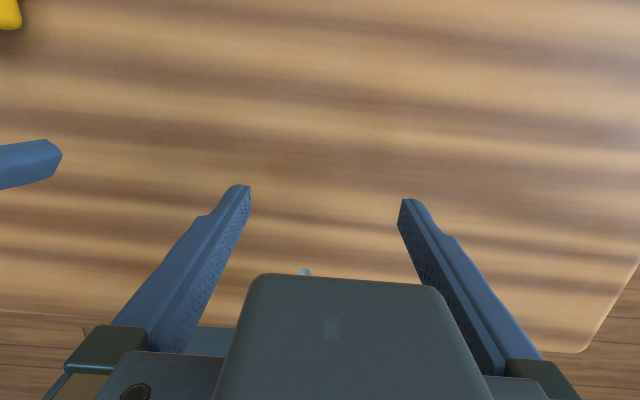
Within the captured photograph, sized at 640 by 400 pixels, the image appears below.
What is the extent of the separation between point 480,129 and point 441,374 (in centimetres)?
18.2

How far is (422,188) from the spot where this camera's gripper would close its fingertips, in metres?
0.073

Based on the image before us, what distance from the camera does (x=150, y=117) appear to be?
0.609ft

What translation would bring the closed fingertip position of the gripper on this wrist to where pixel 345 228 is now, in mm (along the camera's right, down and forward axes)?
(15, 17, 47)

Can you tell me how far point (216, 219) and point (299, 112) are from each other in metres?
0.088

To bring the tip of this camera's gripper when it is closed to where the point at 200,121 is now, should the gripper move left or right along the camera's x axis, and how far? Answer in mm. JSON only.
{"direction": "left", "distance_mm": 75}

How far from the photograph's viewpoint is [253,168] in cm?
19.8

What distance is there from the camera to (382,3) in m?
0.159

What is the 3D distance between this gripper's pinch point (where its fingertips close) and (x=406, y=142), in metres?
0.067

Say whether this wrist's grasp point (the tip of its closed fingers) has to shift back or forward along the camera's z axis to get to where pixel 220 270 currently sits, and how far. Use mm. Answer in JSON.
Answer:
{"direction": "back", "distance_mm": 48}

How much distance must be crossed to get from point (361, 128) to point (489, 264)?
0.140 m

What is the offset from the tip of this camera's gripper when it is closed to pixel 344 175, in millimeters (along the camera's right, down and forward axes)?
(13, -19, 30)

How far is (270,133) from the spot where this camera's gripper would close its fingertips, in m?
0.059

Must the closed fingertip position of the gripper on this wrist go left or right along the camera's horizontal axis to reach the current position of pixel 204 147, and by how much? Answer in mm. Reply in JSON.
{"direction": "left", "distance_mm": 75}

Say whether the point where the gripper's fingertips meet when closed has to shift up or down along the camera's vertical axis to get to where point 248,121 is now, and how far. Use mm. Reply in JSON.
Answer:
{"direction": "up", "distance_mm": 50}

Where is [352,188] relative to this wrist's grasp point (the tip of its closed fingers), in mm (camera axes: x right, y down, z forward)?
(18, -11, 34)

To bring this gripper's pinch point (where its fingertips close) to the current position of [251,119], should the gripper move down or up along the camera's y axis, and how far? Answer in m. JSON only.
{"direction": "up", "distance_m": 0.051}

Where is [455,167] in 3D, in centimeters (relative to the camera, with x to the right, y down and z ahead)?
(8.6, -2.1, 19.6)

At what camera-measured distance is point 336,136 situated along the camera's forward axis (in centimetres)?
18.9

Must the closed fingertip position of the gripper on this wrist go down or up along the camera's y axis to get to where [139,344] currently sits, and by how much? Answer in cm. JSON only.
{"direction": "down", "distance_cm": 3.0}
